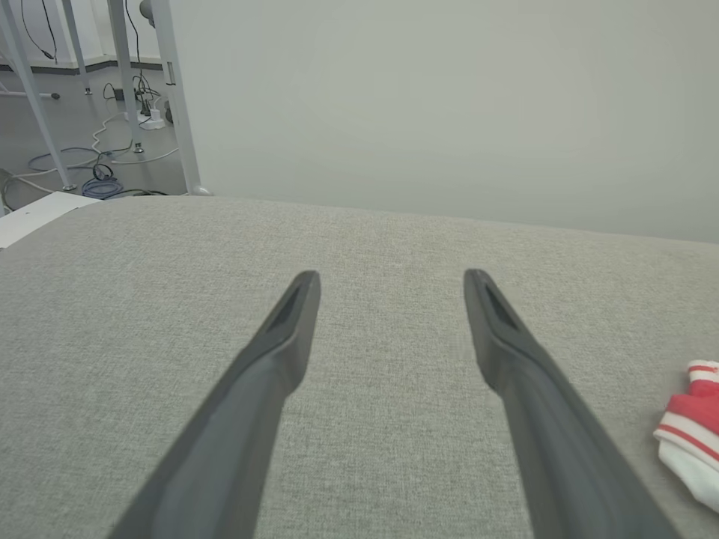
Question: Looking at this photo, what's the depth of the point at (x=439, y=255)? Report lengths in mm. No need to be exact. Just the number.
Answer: 339

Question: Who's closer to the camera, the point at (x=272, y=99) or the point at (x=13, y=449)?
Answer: point at (x=13, y=449)

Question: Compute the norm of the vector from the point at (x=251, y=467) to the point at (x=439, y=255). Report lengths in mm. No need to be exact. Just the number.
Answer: 294

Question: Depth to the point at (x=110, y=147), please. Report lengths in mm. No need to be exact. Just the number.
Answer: 1453

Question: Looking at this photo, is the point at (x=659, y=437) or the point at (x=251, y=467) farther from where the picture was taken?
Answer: point at (x=659, y=437)

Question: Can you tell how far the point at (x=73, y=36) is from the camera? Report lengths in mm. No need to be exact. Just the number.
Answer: 1817

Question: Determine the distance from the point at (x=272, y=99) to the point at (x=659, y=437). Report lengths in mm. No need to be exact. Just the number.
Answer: 613

